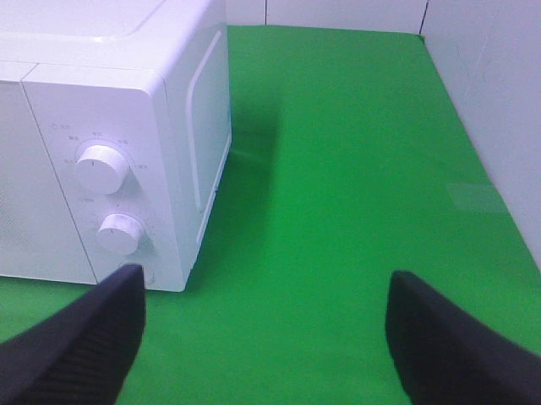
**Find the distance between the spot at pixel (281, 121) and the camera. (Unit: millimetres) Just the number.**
718

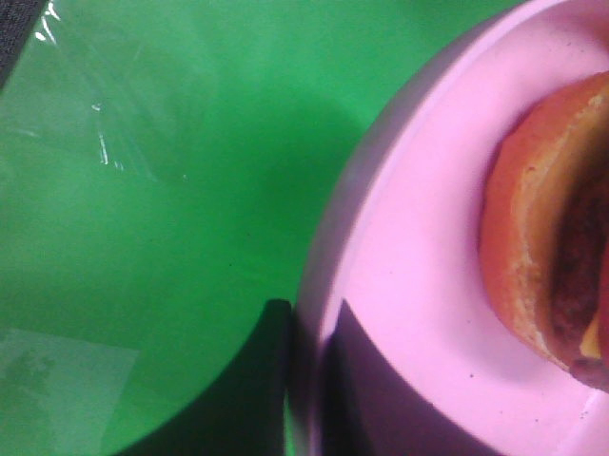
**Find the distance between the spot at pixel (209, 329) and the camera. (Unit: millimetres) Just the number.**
274

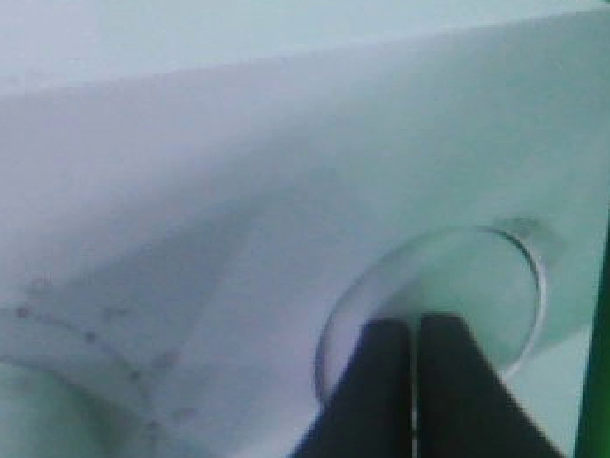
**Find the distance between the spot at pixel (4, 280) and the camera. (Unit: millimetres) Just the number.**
91

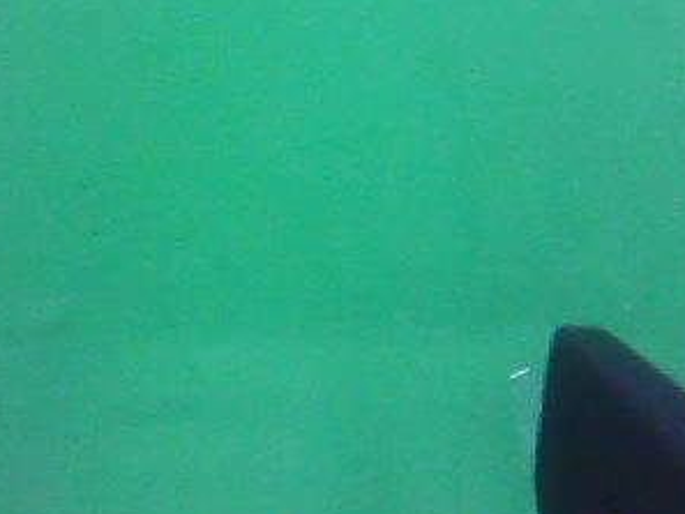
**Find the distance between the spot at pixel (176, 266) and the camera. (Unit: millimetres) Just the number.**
389

